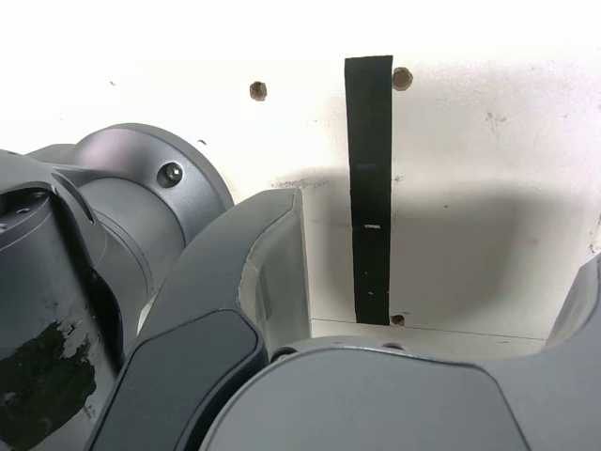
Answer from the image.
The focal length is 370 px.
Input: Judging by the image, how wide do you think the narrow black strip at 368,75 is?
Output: 19 millimeters
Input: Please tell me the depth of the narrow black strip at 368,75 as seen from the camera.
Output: 156 millimeters
